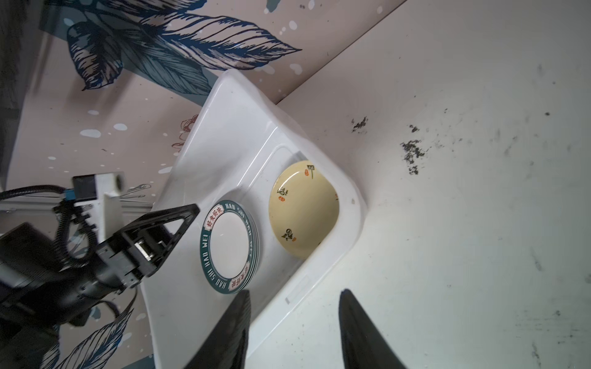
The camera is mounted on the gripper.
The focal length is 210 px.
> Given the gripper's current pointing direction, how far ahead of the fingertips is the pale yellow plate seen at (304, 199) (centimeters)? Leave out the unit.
25.2
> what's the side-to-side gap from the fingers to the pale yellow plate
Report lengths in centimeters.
right 2.2
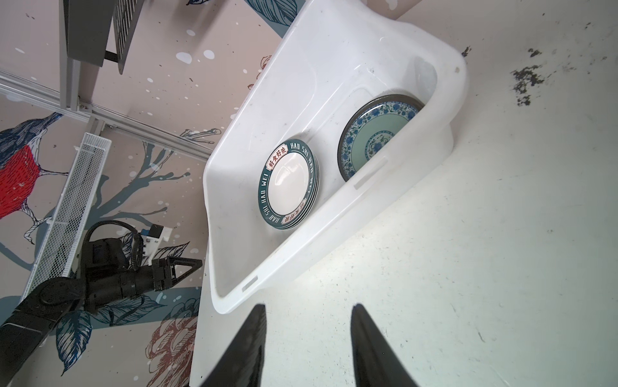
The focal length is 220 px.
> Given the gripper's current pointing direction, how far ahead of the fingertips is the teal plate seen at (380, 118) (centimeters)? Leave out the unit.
30.6
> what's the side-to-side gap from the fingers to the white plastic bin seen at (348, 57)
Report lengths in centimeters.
right 8.2
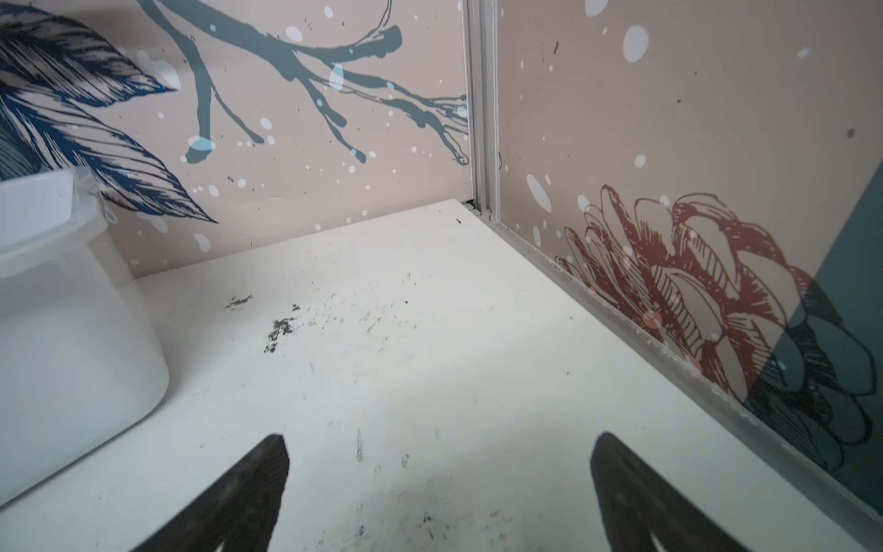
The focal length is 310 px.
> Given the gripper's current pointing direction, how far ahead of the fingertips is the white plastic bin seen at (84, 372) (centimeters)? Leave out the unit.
9.0
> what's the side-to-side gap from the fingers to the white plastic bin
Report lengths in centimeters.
left 22.6
